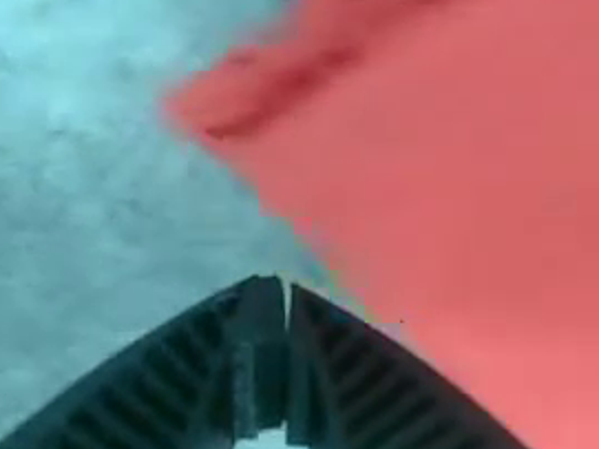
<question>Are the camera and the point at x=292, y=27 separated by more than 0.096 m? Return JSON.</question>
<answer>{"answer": true}</answer>
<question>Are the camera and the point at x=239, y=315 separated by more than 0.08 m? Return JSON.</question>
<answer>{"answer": true}</answer>
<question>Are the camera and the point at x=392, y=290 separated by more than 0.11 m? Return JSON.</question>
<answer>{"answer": true}</answer>
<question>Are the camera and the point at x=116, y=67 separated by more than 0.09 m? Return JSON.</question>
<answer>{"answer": true}</answer>
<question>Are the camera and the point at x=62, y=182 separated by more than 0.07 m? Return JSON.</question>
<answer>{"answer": true}</answer>
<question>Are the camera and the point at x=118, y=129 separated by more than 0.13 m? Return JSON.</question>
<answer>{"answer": true}</answer>
